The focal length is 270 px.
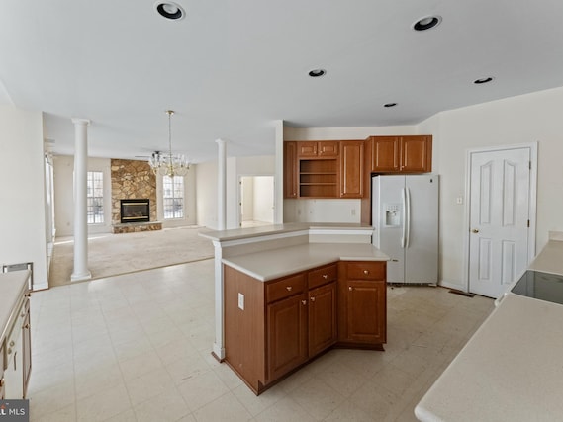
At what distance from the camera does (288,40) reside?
211 cm

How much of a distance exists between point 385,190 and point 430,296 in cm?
162

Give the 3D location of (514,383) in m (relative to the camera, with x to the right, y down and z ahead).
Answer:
(0.63, 0.47, 0.74)

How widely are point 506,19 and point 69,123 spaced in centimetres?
586

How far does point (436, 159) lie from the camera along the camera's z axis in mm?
4102

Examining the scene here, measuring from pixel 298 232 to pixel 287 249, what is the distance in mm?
316

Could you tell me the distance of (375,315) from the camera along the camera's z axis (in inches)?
95.7

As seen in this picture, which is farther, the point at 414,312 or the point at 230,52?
the point at 414,312

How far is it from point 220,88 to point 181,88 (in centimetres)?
45

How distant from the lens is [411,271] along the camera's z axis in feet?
13.4

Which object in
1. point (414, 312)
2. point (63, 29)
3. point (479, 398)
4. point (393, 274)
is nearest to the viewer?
point (479, 398)

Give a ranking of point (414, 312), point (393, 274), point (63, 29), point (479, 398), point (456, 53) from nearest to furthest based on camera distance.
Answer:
point (479, 398)
point (63, 29)
point (456, 53)
point (414, 312)
point (393, 274)

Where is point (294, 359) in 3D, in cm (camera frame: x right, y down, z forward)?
(10, 116, 208)

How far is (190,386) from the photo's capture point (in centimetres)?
201

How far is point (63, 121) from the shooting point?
173 inches

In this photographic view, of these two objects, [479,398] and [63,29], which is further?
[63,29]

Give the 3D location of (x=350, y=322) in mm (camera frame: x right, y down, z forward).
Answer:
(634, 1028, 2449)

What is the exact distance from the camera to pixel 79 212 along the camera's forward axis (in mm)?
4350

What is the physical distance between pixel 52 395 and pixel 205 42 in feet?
9.54

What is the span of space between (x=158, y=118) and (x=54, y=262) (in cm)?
389

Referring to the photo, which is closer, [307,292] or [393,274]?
[307,292]

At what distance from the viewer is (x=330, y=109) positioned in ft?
12.1

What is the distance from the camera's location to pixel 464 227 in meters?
3.85
